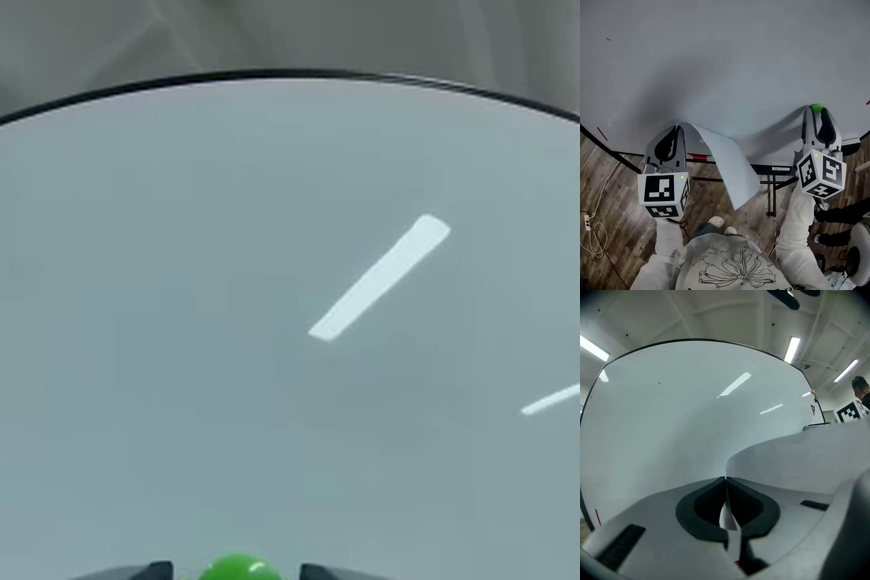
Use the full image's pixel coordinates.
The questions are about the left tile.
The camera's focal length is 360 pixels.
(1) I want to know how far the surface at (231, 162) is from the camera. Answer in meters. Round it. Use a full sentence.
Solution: The surface at (231, 162) sits 0.25 meters from the camera.
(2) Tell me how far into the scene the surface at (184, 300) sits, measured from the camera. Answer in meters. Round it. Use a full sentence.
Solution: Seen from the camera, the surface at (184, 300) lies at a depth of 0.16 meters.
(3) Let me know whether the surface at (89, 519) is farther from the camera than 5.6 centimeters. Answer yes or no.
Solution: yes
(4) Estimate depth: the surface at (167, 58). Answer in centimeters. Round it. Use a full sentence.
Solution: In this image, the depth of the surface at (167, 58) is roughly 217 centimeters.
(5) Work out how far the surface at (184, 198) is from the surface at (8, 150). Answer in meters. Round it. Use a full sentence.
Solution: distance from the surface at (184, 198) to the surface at (8, 150) is roughly 0.25 meters
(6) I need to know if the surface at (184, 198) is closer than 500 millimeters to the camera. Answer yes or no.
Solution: yes
